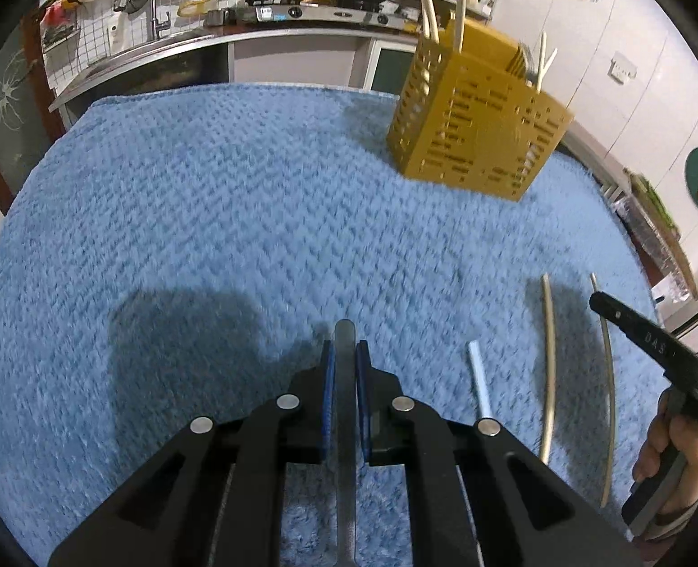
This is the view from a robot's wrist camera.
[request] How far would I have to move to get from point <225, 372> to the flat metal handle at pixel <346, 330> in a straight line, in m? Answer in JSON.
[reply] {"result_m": 0.068}
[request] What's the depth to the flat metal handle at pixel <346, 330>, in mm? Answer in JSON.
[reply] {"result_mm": 130}
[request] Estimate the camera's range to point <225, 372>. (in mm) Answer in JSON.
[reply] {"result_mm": 132}
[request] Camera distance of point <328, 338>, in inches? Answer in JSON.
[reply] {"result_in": 6.0}
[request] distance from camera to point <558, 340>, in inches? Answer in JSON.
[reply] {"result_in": 7.2}
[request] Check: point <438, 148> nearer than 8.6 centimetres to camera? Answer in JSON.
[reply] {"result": false}
